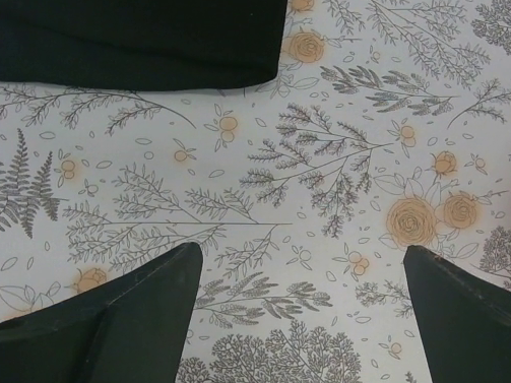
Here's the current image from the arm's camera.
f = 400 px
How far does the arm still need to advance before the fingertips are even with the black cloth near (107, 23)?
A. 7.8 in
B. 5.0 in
A
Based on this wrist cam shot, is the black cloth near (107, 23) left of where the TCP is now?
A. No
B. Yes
B
